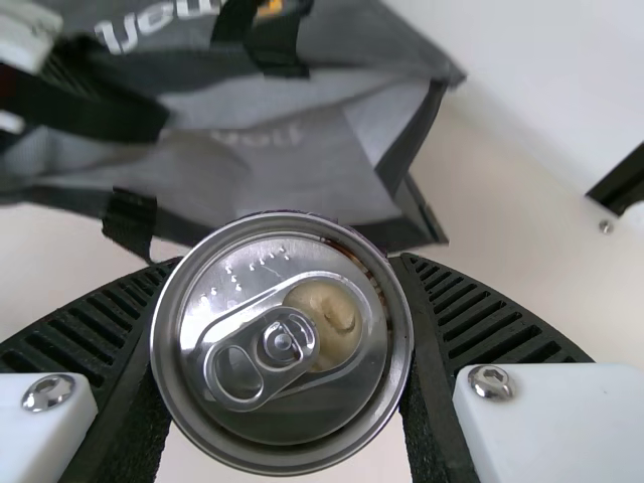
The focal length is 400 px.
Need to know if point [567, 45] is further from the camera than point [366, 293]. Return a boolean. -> True
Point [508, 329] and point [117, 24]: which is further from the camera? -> point [117, 24]
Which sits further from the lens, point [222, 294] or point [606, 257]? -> point [606, 257]
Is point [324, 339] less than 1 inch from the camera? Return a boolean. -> False
